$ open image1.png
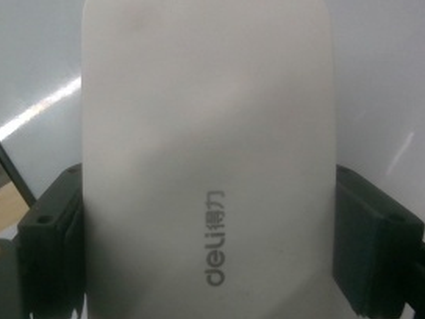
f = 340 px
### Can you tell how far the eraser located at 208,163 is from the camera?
roughly 86 mm

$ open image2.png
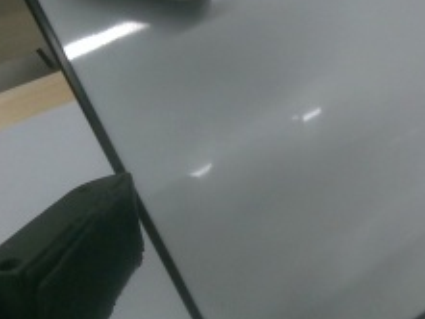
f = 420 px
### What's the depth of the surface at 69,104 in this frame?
roughly 354 mm

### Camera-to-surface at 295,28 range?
roughly 145 mm

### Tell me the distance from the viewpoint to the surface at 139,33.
roughly 137 mm

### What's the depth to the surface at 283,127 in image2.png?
roughly 146 mm

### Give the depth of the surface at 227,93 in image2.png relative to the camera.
roughly 142 mm

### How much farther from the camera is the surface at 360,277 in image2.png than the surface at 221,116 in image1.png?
67 mm

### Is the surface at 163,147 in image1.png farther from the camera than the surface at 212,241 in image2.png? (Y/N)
N

